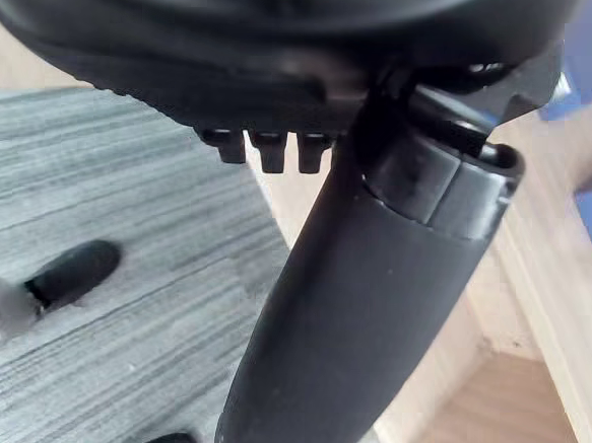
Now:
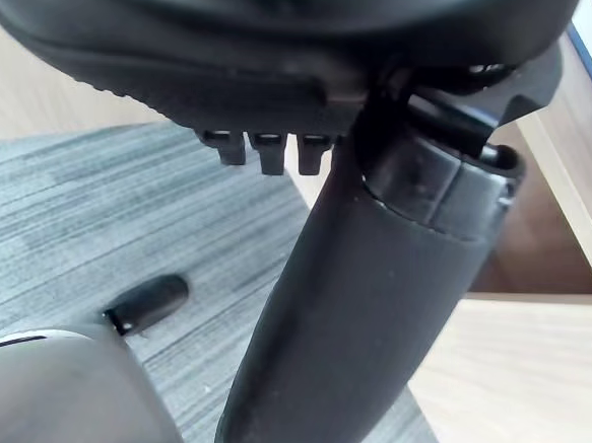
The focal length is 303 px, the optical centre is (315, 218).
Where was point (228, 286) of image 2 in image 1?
[166, 264]
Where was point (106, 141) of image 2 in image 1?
[46, 102]
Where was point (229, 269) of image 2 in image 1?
[169, 247]
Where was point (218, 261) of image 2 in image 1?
[158, 237]
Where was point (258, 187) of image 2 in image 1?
[209, 166]
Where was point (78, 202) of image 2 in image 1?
[9, 162]
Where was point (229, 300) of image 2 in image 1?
[166, 279]
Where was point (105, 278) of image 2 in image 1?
[29, 244]
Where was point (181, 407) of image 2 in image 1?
[102, 384]
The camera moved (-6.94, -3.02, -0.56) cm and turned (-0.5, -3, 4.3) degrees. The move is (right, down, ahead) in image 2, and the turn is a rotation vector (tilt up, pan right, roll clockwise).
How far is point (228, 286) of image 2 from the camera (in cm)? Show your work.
Match in image 1: (166, 264)
Lens distortion: small
With the camera's turn undone = (166, 264) rotated by (0.5, 3, -4.3) degrees = (189, 270)
Parallax in x = 189 - 228 = -39 px
Pixels from centre = 189 - 315 = -126 px
Depth = (focal length * move right - pixels from centre * move ahead) / parallax = (303 * (-6.94) - (-126) * (-0.56)) / (-39) = (-2102.82 - 70.56) / (-39) = -2173.38 / (-39) = 55.7 cm
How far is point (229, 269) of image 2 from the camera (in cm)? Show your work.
Match in image 1: (169, 247)
Lens distortion: small
With the camera's turn undone = (169, 247) rotated by (0.5, 3, -4.3) degrees = (191, 254)
Parallax in x = 191 - 229 = -38 px
Pixels from centre = 191 - 315 = -124 px
Depth = (focal length * move right - pixels from centre * move ahead) / parallax = (303 * (-6.94) - (-124) * (-0.56)) / (-38) = (-2102.82 - 69.44) / (-38) = -2172.26 / (-38) = 57.2 cm
